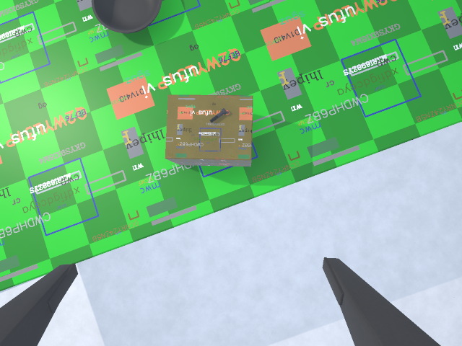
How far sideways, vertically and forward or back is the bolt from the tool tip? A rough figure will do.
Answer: right 5 mm / up 12 mm / forward 207 mm
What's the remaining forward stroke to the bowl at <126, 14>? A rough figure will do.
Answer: 352 mm
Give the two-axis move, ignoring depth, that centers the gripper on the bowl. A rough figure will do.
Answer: left 118 mm / up 116 mm
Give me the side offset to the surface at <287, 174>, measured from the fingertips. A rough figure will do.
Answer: right 88 mm
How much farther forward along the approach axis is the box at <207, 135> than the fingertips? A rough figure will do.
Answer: 203 mm
